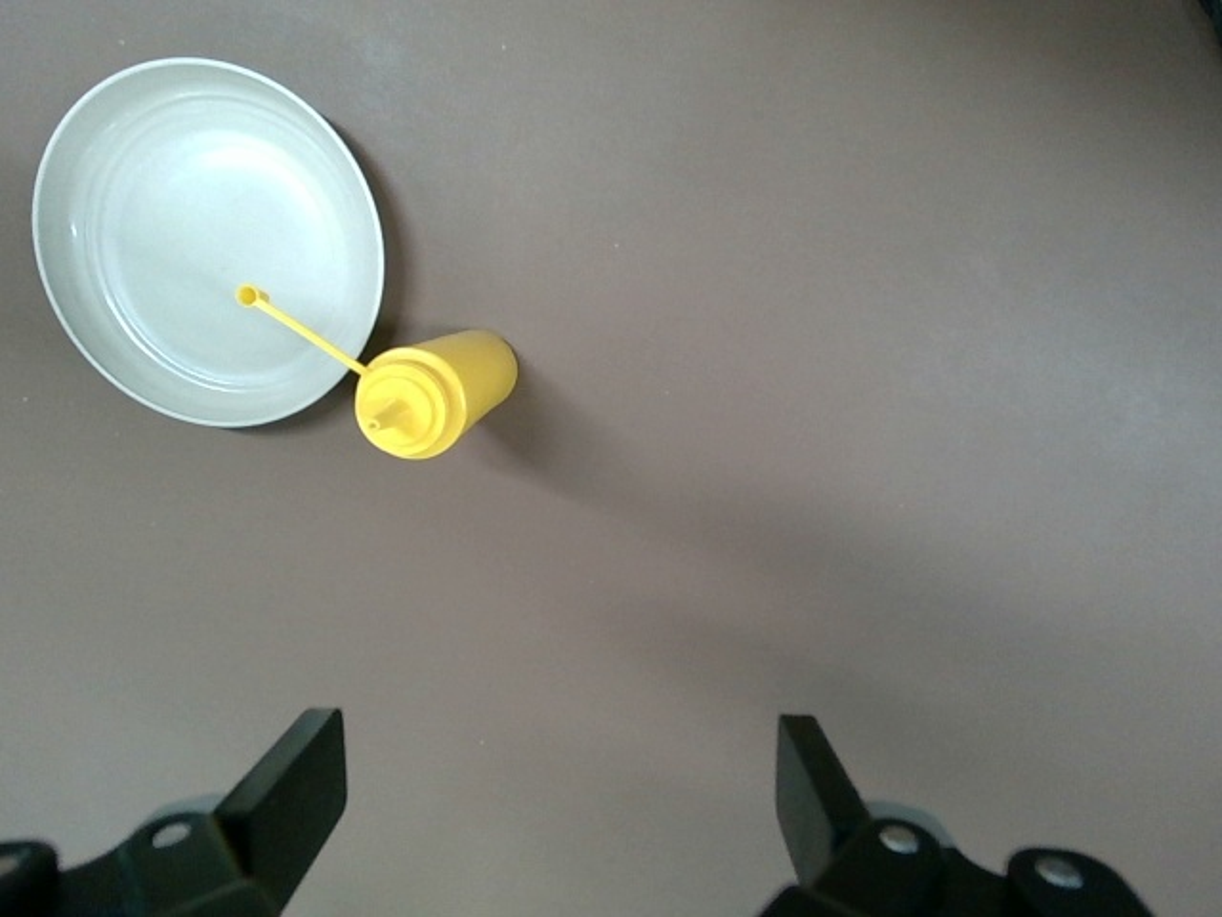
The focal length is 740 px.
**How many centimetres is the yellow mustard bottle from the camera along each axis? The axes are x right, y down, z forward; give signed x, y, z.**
[-7.4, -2.9, 30.5]

